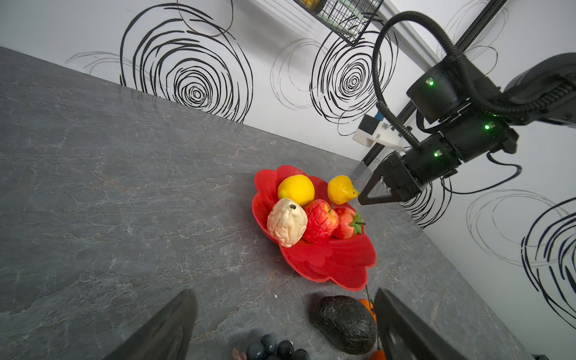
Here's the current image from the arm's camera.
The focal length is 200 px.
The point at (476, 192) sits 0.640 meters from the camera.
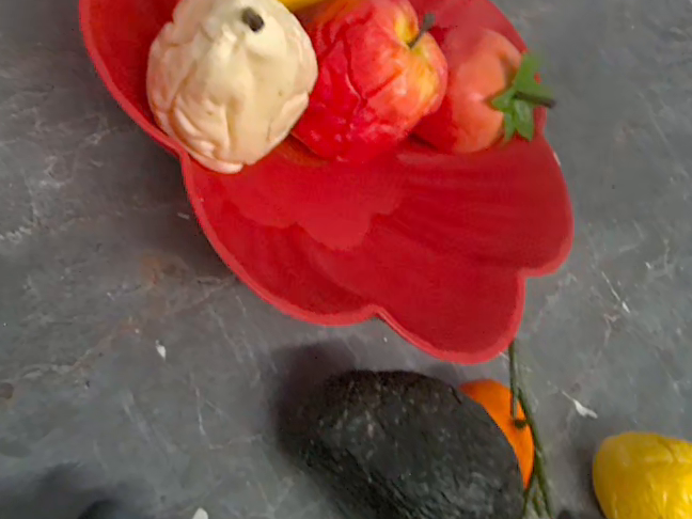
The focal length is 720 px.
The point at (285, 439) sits 0.282 meters from the camera.
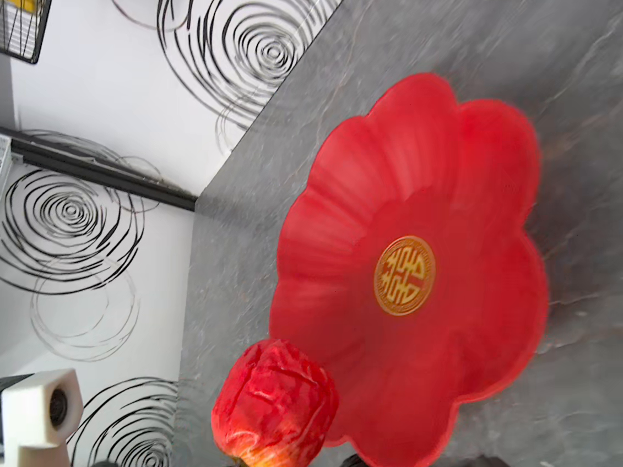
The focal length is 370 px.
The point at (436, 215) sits 0.286 meters from the camera.
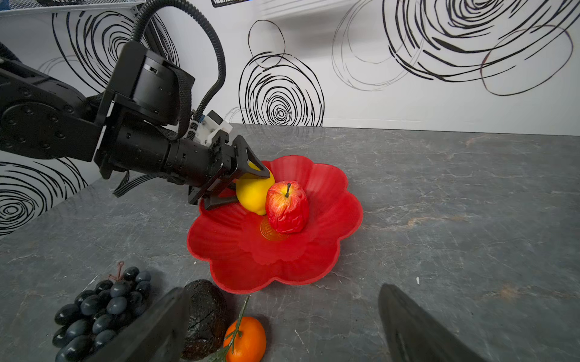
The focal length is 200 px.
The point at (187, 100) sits 0.228 meters from the camera.
